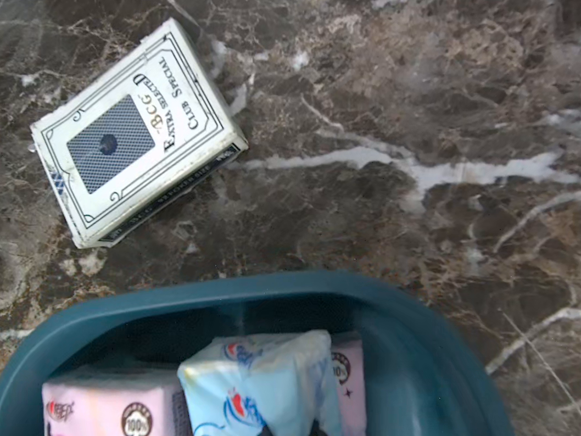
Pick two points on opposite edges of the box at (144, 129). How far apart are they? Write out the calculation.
Physical size ≈ 9.3 cm
Opposite edges: (55, 194), (210, 82)
Size in pixels = sqrt((210 - 55)^2 + (194 - 82)^2) = 191 px
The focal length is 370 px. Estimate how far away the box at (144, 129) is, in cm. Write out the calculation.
Depth = focal length * physical size / size in pixels = 370 * 9.3 / 191 = 18.0 cm
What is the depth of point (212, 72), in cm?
19.2
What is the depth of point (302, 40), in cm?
18.4
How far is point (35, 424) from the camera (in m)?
0.13
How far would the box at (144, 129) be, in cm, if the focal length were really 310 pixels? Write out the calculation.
Depth = focal length * physical size / size in pixels = 310 * 9.3 / 191 = 15.1 cm
